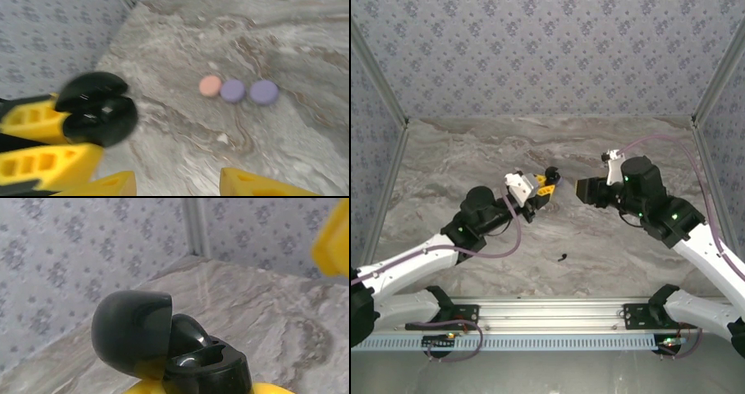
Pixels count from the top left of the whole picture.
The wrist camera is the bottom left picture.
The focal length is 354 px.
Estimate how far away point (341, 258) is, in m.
0.118
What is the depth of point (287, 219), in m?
0.756
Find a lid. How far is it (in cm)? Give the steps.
Location: (130, 330)
Opposite edges: (124, 374), (136, 291)
Size in the image = √((136 - 124)² + (374 - 291)²) = 84 px
Real size ≈ 1.9 cm
Depth = focal length · real size / size in the image = 354 · 1.9 / 84 = 8.0 cm
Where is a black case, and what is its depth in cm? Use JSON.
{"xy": [203, 366], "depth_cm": 8.0}
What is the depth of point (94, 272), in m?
0.694
